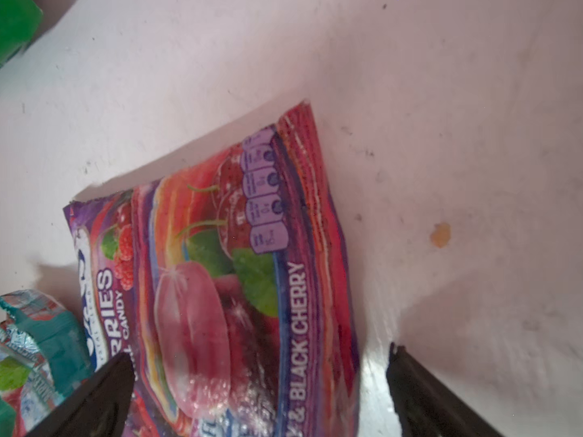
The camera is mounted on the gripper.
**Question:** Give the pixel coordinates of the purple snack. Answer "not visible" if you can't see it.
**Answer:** <232, 285>

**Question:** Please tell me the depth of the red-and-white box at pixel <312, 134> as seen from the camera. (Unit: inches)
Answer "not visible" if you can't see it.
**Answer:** not visible

